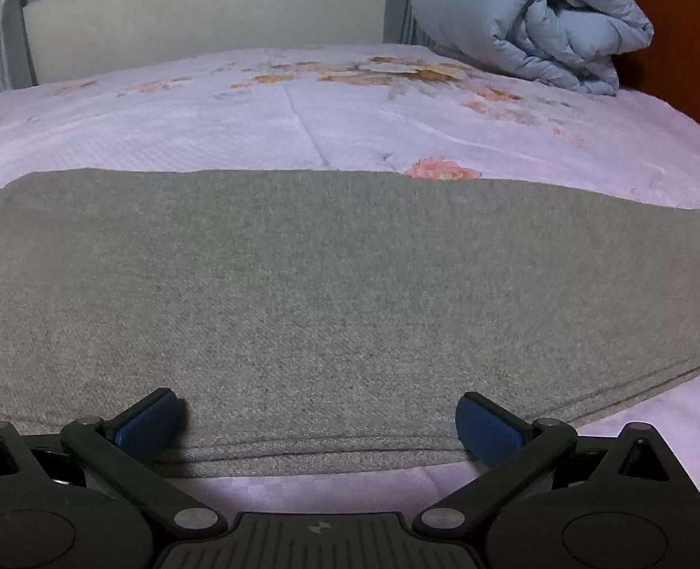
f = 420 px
How far would I have to move to get from the rolled blue duvet seen at <534, 19> to the spot at pixel <233, 271> in a straight line, in mm?
approximately 887 millimetres
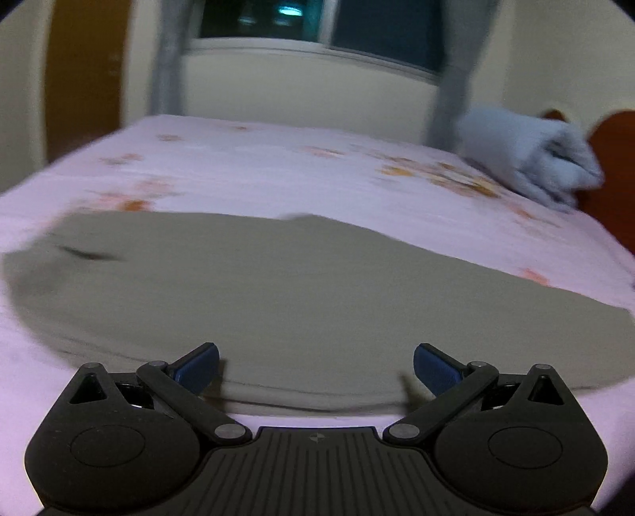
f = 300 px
How far would I have to move to get from the spot at pixel <459, 337> to the pink bed sheet seen at <278, 167> in a straight line, in mm?
approximately 477 millimetres
